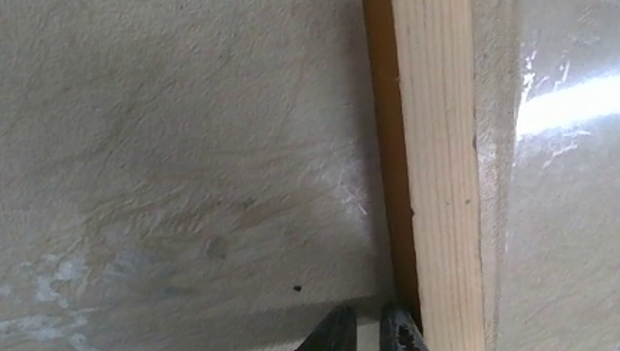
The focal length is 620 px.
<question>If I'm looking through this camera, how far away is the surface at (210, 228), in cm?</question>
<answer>Roughly 13.5 cm from the viewpoint.</answer>
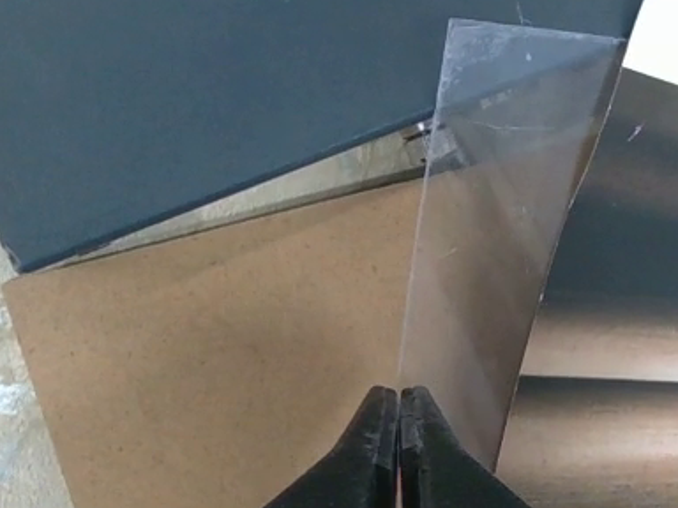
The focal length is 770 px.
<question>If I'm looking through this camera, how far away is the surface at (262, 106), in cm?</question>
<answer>Roughly 12.3 cm from the viewpoint.</answer>
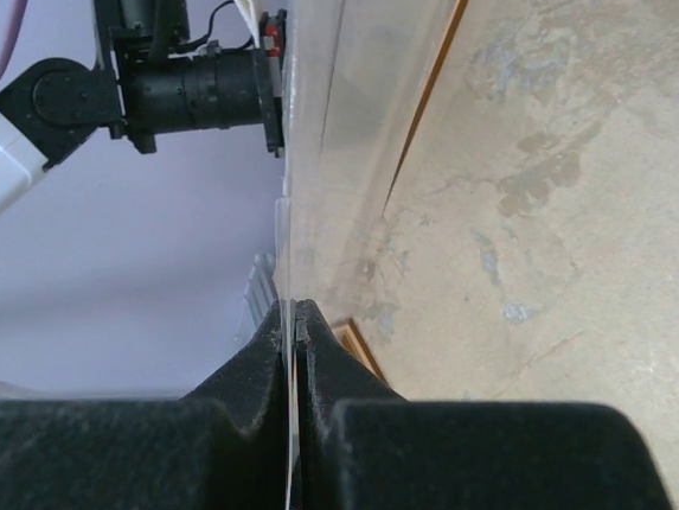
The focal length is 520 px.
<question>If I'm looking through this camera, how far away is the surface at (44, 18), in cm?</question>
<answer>Roughly 44.7 cm from the viewpoint.</answer>
